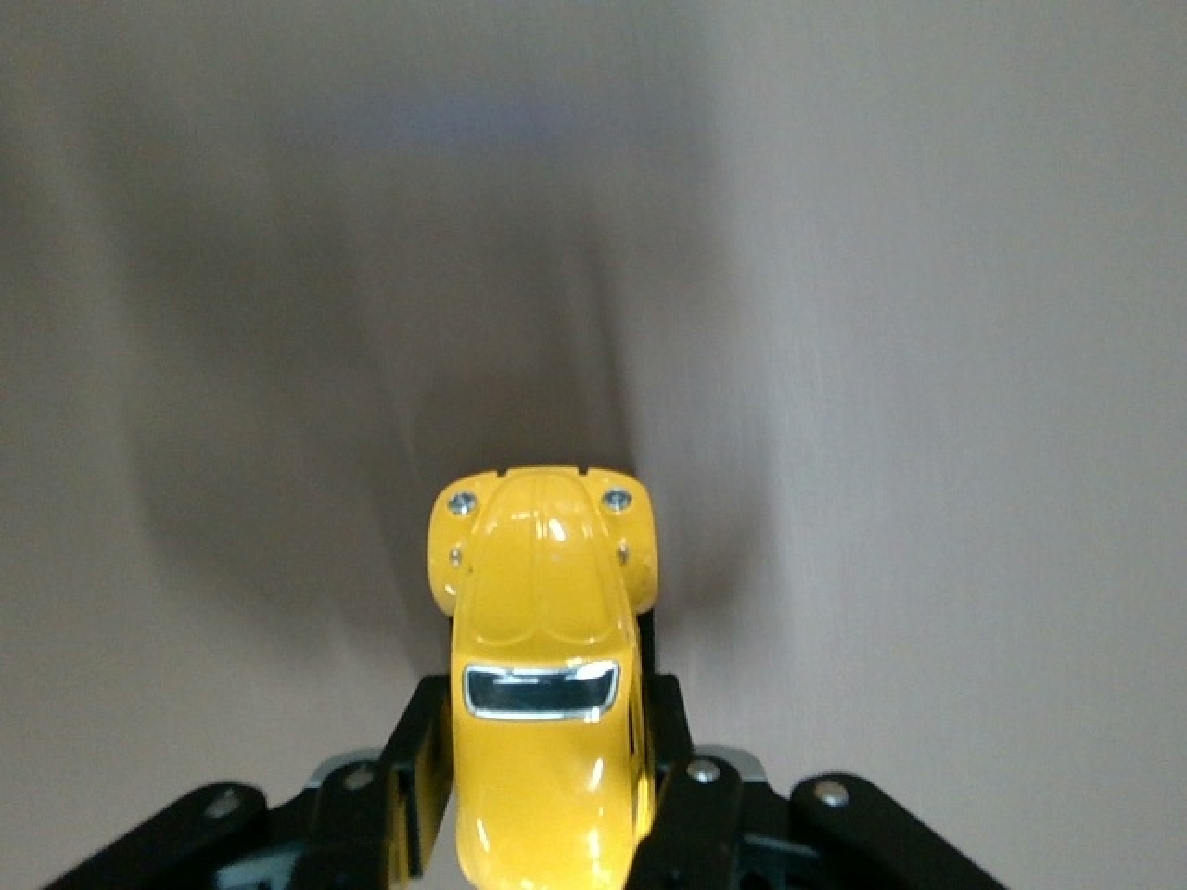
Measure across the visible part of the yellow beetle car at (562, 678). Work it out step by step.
Actual size ≈ 3.5 cm
Opposite edges: (451, 678), (642, 678)
Size in pixels = 642 − 451 = 191 px
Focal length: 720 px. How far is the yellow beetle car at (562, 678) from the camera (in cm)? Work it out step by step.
Distance from the camera = focal length × actual size ÷ size in pixels = 720 × 3.5 ÷ 191 = 13.2 cm
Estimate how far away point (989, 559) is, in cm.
15.8
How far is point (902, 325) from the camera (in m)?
0.15
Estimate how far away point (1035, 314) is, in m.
0.15
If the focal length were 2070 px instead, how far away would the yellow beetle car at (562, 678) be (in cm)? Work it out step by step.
Distance from the camera = focal length × actual size ÷ size in pixels = 2070 × 3.5 ÷ 191 = 37.9 cm
